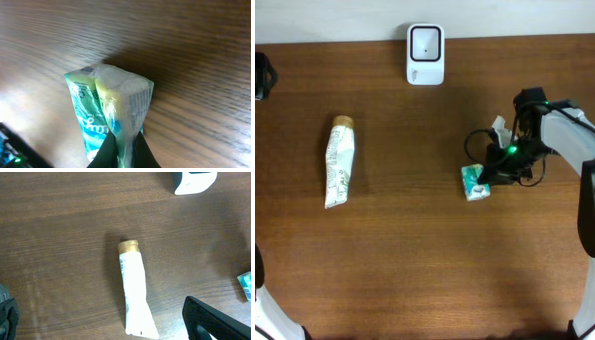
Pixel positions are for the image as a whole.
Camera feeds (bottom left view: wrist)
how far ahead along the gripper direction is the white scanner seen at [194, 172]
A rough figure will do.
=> 36 centimetres
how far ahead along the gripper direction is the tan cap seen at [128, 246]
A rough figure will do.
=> 27 centimetres
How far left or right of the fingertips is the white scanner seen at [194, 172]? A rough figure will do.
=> right 22 centimetres
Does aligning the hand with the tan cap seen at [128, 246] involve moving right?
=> yes
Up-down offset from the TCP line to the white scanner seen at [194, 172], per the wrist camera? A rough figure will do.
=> up 6 centimetres
